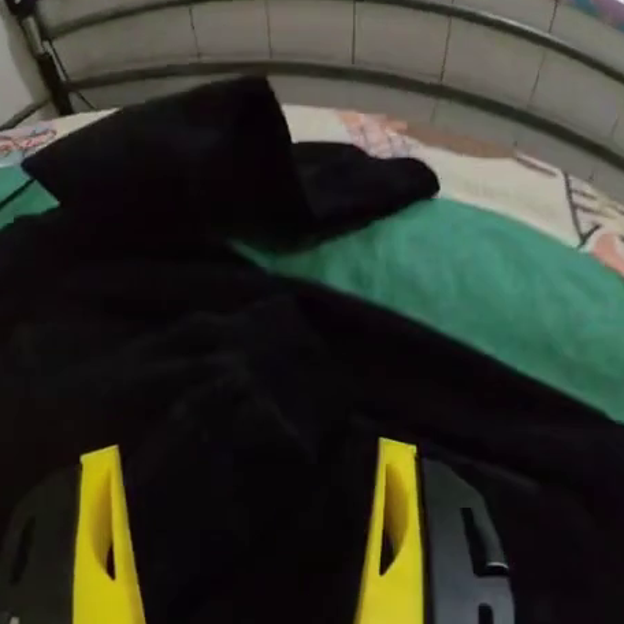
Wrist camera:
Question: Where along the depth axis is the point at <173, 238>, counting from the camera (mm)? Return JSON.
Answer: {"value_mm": 342}

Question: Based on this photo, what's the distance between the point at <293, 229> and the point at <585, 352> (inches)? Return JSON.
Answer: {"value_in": 11.8}

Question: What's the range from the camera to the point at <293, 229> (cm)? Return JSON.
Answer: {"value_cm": 39.1}

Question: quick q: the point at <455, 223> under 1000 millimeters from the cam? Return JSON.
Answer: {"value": true}

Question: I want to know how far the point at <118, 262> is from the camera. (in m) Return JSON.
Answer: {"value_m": 0.328}

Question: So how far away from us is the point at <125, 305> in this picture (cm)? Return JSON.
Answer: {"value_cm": 29.8}

